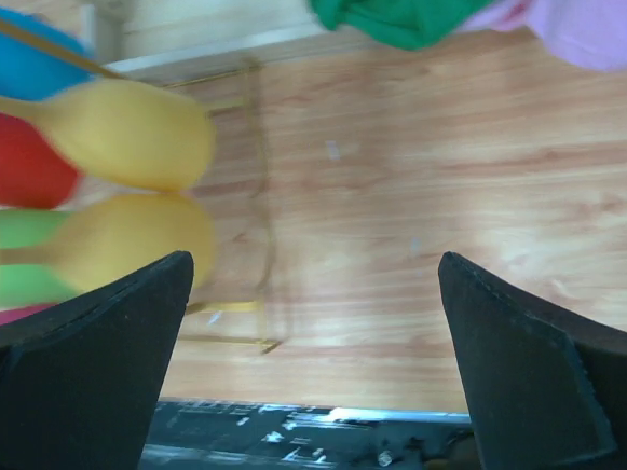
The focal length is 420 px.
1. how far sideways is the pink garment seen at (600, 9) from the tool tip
15.3cm right
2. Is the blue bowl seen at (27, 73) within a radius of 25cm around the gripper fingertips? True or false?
false
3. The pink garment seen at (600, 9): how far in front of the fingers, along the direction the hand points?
about 14.9cm
